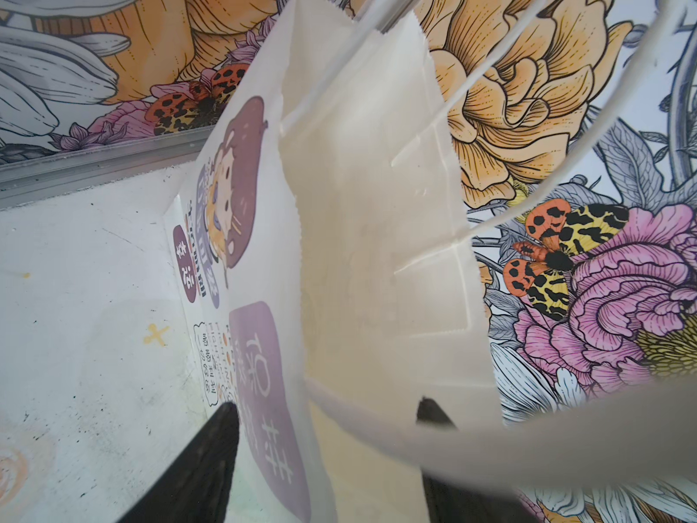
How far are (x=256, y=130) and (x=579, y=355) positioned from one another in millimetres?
483

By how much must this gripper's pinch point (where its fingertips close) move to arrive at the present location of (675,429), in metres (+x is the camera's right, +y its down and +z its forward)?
(0.144, 0.018, 0.040)

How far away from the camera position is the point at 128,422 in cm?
25.7

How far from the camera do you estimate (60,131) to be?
0.889ft

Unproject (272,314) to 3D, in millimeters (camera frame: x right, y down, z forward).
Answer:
(-26, 17, 100)

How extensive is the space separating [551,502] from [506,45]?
0.676 meters

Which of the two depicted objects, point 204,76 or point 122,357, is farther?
point 204,76

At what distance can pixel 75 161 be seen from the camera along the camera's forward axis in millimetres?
305

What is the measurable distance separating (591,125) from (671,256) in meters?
0.147

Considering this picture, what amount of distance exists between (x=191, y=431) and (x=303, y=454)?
0.259 metres

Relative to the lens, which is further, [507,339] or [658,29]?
[507,339]

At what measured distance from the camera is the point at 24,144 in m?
0.260

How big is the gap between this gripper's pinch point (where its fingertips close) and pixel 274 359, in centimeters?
2.5

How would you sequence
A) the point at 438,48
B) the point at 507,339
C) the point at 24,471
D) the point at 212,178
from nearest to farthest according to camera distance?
the point at 212,178, the point at 24,471, the point at 438,48, the point at 507,339

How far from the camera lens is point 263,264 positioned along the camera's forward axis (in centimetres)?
10.3

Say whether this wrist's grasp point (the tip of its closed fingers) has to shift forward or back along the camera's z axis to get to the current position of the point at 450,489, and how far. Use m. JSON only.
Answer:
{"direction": "back", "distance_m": 0.020}

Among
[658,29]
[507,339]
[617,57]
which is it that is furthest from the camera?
[507,339]

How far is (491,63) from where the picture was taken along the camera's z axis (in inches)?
13.33

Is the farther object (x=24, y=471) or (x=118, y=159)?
(x=118, y=159)

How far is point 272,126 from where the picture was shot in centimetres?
9.7

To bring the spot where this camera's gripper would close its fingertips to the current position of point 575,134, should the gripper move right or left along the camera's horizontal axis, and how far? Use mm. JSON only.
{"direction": "right", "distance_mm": 246}

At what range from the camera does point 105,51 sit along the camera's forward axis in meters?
0.224

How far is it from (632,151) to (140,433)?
0.529 meters

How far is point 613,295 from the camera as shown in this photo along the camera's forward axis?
14.27 inches

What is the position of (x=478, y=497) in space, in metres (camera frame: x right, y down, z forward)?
(0.026, 0.045, 0.063)

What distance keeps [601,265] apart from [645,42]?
20.5cm

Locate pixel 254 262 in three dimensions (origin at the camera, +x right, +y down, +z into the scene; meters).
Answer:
(-0.036, 0.000, 0.108)
